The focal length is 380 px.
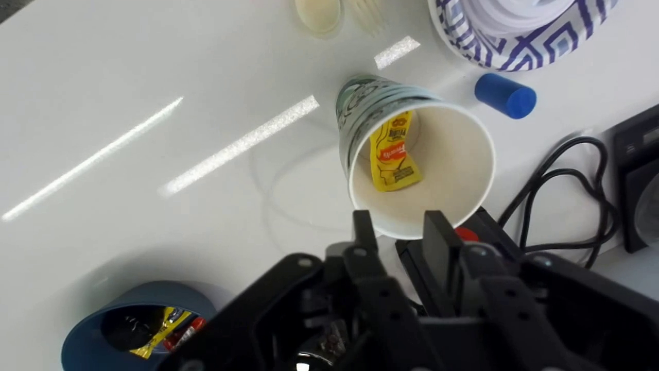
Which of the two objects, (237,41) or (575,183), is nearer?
(237,41)

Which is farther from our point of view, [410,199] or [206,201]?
[206,201]

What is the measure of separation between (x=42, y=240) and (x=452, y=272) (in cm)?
43.6

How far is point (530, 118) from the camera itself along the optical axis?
0.41 metres

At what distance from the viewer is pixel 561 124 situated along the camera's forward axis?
41.7cm

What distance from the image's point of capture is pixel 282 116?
1.214 ft

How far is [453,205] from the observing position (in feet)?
0.86

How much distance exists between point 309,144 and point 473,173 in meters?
0.18

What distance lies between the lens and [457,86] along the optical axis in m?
0.38

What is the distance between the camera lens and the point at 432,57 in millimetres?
363

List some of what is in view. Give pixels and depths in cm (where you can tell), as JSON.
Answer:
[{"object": "yellow packet", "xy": [394, 157]}, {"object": "top cup", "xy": [453, 154], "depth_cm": 27.5}]

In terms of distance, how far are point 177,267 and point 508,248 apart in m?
0.36

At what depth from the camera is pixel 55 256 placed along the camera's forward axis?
41.0cm

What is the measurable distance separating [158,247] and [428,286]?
29.7 centimetres

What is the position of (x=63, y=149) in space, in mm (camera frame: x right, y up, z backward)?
(-254, 36, -356)

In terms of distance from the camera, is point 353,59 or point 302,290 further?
point 353,59

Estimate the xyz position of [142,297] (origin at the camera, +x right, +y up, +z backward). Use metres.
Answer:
(-0.193, -0.111, -0.385)

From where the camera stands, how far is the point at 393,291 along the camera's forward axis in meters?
0.10
